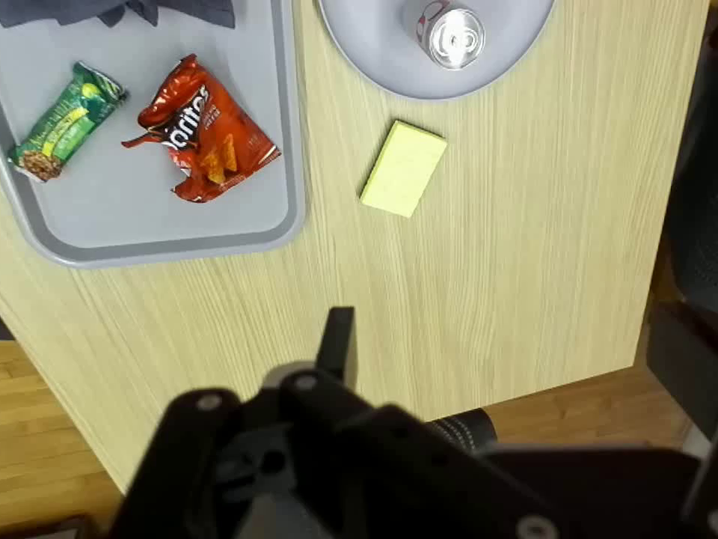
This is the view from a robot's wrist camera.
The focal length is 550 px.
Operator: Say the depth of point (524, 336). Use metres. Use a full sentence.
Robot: Point (524, 336) appears at a camera distance of 0.893 m.
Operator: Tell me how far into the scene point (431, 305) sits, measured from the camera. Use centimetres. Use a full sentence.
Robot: From where the picture was taken, point (431, 305) is about 81.6 cm away.
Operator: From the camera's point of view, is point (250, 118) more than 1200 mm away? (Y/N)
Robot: N
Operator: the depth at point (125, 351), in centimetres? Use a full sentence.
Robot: Relative to the camera, point (125, 351) sits at a depth of 75.8 cm.
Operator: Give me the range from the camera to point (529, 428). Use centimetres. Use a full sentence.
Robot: The range from the camera to point (529, 428) is 234.7 cm.
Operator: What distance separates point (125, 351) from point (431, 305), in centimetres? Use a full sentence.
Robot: The estimated distance from point (431, 305) to point (125, 351) is 42.9 cm.
